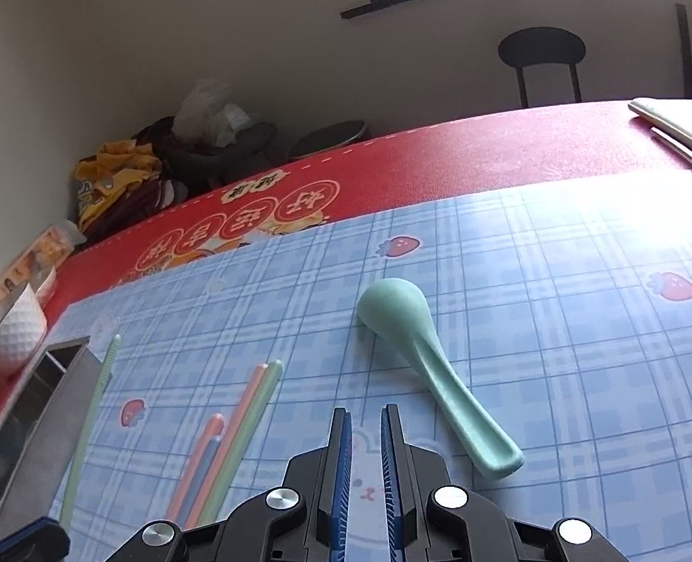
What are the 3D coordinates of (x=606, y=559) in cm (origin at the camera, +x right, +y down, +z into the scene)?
(4.8, 4.9, 4.7)

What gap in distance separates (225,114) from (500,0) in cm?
82.4

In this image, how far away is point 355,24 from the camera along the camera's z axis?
973 mm

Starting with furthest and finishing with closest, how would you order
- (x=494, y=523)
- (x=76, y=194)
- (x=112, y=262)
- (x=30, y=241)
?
(x=76, y=194) > (x=30, y=241) > (x=112, y=262) > (x=494, y=523)

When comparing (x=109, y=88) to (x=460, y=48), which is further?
(x=109, y=88)

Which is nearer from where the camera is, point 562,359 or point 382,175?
point 562,359

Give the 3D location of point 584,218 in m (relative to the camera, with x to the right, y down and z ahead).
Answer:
(0.158, -0.046, 0.230)

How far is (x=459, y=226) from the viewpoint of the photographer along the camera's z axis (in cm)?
27.0

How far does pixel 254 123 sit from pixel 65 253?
2.117 ft

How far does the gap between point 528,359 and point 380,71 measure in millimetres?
1095

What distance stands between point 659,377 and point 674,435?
0.03m

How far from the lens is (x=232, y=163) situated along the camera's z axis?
101.3cm

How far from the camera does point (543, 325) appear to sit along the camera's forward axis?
17.9 cm

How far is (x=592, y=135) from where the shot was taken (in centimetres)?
31.8

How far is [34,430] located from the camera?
20.1 centimetres

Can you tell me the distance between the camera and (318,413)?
18.9 centimetres

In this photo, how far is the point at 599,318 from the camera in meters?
0.17

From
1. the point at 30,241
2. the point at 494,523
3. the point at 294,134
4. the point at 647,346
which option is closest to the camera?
the point at 494,523

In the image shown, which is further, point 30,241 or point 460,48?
point 460,48

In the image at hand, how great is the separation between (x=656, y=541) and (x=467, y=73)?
3.855ft

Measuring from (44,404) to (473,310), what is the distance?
373mm

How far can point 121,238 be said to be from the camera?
0.62m

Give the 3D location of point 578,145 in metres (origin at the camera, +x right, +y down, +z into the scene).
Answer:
(0.215, -0.135, 0.313)
